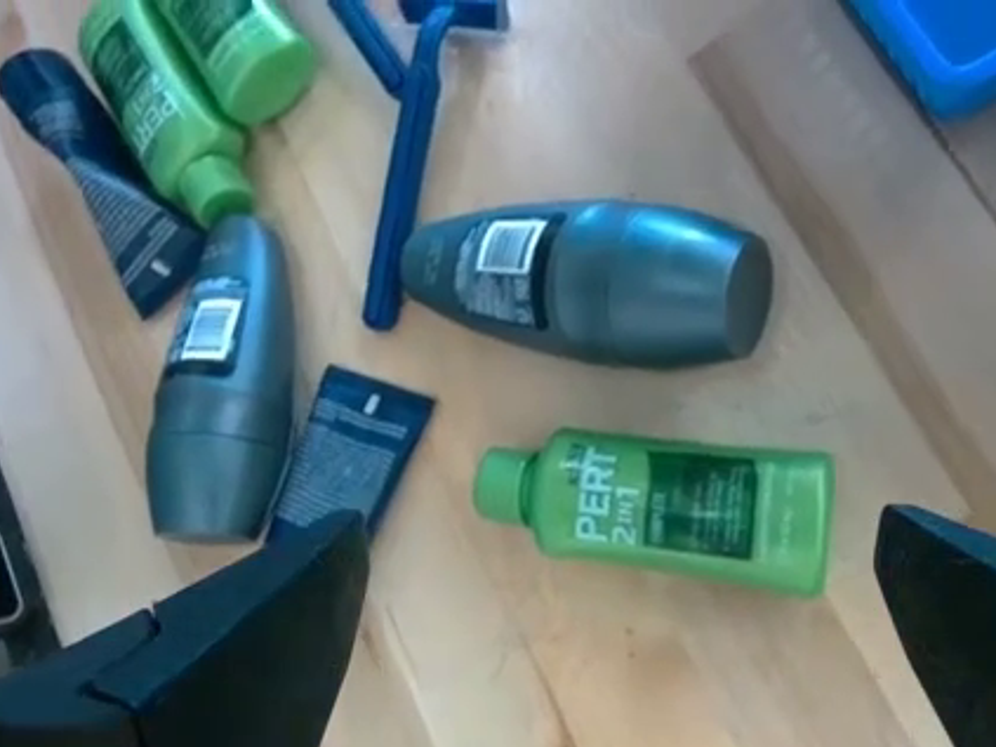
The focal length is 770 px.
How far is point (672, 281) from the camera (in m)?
0.189
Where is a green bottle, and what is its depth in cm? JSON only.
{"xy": [660, 510], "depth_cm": 20.1}
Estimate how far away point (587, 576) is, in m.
0.237
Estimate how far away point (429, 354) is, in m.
0.258
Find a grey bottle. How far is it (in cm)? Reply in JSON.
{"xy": [585, 281], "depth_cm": 19.8}
